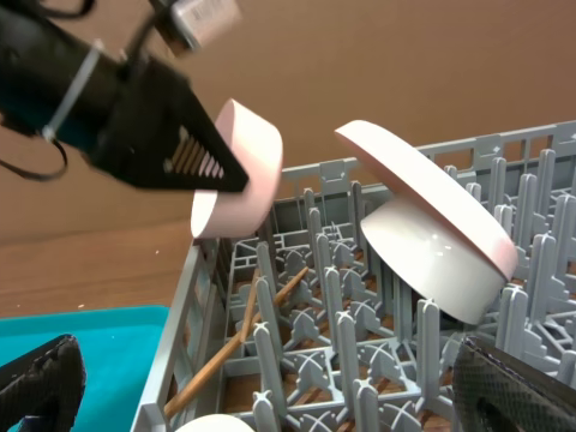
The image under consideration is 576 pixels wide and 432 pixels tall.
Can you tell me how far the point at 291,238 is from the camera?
19.50 inches

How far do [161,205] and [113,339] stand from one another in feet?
0.926

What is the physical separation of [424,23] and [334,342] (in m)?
0.436

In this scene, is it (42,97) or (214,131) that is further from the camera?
(214,131)

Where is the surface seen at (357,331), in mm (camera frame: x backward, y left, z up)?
(-331, -57, -97)

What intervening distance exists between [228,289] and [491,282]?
0.812 ft

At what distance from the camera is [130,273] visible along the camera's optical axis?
0.504 meters

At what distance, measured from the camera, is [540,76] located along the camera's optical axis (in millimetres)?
553

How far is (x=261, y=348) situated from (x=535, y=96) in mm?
550

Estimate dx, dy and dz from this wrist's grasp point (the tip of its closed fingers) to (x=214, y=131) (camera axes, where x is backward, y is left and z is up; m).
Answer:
(-0.148, 0.041, 0.088)

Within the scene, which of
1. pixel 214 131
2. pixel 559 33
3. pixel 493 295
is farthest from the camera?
pixel 559 33

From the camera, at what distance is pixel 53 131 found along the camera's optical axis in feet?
0.648

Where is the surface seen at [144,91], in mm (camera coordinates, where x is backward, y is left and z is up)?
(-194, 73, 63)

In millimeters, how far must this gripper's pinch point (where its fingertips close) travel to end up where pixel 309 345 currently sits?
253

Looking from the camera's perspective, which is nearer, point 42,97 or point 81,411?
point 42,97

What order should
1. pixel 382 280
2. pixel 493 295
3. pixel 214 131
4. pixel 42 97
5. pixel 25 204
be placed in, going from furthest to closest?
1. pixel 25 204
2. pixel 382 280
3. pixel 493 295
4. pixel 214 131
5. pixel 42 97

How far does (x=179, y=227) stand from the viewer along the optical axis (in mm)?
610

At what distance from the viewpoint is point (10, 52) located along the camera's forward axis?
0.573 feet

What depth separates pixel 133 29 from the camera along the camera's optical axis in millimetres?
510

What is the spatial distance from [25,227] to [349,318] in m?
0.637

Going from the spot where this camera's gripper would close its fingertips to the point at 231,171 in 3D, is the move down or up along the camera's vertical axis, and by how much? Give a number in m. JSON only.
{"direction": "up", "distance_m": 0.065}

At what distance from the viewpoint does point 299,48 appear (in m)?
0.529

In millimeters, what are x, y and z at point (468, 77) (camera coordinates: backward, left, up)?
(-551, -250, 192)

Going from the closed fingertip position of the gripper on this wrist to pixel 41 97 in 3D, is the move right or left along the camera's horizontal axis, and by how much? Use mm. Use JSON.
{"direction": "left", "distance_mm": 117}

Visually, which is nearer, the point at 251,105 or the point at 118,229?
the point at 251,105

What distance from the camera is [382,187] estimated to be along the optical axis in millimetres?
481

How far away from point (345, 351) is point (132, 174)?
0.547 ft
